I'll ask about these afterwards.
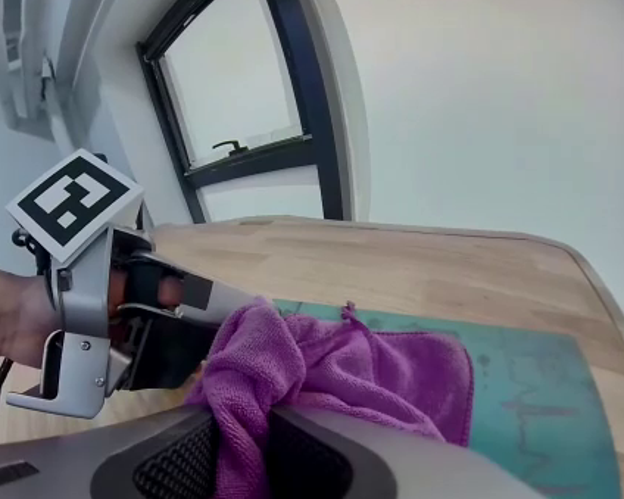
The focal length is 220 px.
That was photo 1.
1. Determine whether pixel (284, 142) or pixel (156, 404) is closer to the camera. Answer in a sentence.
In this photo, of pixel (284, 142) and pixel (156, 404), the one closer to the camera is pixel (156, 404).
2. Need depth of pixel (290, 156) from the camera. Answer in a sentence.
In this image, the depth of pixel (290, 156) is roughly 0.853 m.
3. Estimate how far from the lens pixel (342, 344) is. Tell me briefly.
Pixel (342, 344) is at a depth of 0.114 m.
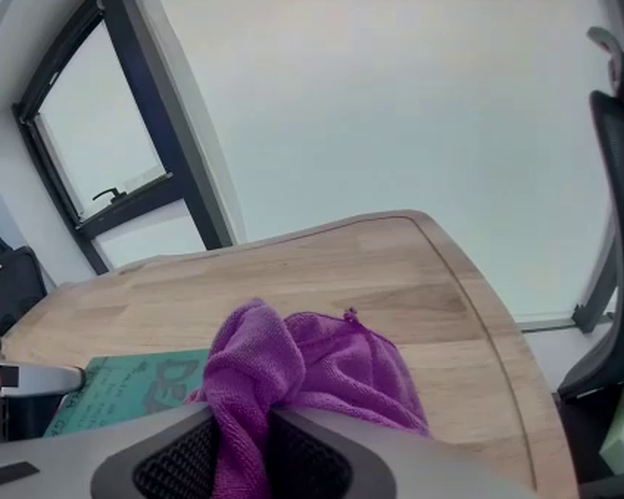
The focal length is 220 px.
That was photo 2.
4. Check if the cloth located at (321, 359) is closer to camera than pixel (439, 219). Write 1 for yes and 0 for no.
1
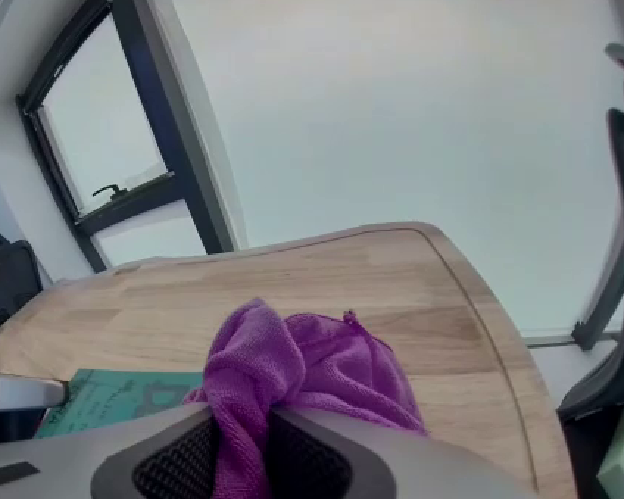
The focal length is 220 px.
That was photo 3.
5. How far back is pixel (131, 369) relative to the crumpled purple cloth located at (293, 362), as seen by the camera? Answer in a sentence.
Pixel (131, 369) sits deeper in the scene than the crumpled purple cloth located at (293, 362), by 0.074 m.
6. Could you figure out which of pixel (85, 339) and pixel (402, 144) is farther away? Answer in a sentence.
In terms of distance to the camera, between pixel (85, 339) and pixel (402, 144) the larger belongs to pixel (402, 144).
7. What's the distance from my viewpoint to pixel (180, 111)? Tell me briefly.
The depth of pixel (180, 111) is 0.589 m.
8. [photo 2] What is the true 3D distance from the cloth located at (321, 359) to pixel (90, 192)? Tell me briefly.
Straight-line distance, the cloth located at (321, 359) to pixel (90, 192): 1.373 m.
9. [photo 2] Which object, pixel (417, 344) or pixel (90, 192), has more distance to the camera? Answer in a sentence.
Between pixel (417, 344) and pixel (90, 192), the object deeper in the scene is pixel (90, 192).
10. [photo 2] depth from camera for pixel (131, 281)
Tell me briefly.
The range from the camera to pixel (131, 281) is 0.396 m.
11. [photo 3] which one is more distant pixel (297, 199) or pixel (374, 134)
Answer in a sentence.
Comparing pixel (374, 134) and pixel (297, 199), the more distant object is pixel (297, 199).
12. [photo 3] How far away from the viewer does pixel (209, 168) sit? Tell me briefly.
The camera's distance to pixel (209, 168) comes out to 0.723 m.
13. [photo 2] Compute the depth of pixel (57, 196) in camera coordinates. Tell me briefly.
Along the camera's viewing axis, pixel (57, 196) is 0.742 m out.
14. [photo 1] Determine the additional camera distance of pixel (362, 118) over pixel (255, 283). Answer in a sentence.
Pixel (362, 118) is farther from the camera than pixel (255, 283) by 0.436 m.
